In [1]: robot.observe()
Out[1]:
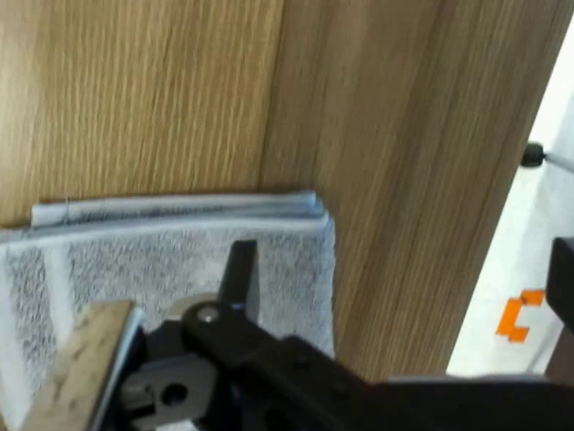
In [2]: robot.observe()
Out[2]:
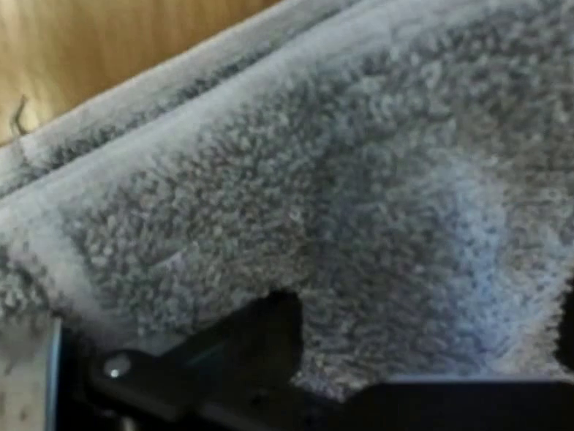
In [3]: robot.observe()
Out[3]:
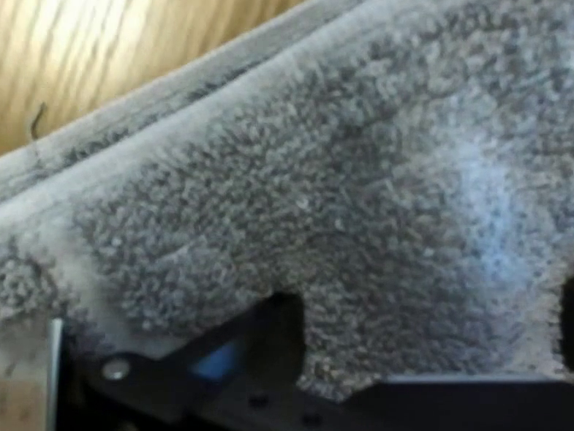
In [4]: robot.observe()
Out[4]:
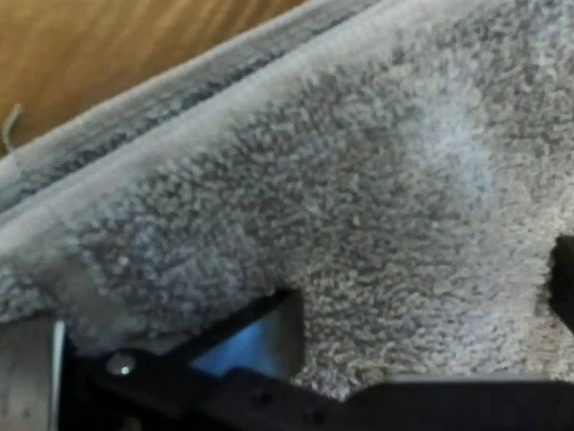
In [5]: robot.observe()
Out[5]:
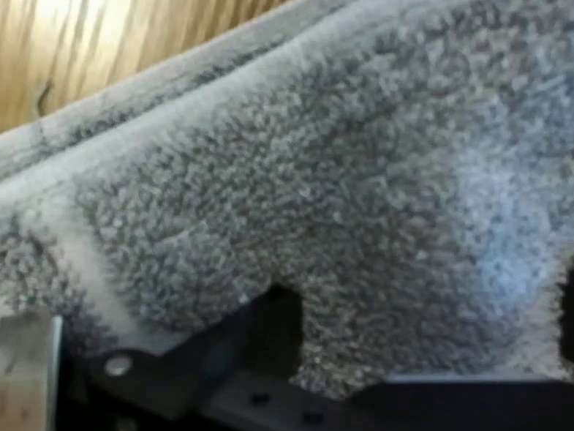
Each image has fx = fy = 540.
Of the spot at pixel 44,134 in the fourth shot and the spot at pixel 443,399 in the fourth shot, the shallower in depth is the spot at pixel 443,399 in the fourth shot.
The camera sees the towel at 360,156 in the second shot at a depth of 5 in.
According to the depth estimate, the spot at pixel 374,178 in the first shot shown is 12 in from the camera.
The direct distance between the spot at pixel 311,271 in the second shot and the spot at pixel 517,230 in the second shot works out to 2 in.
